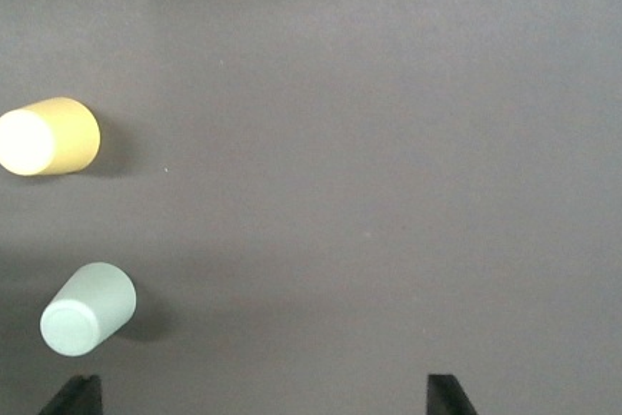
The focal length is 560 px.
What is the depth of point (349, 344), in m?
0.599
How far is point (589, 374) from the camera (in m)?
0.601
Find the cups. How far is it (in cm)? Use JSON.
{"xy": [87, 305], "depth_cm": 50.7}
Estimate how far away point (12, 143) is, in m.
0.476
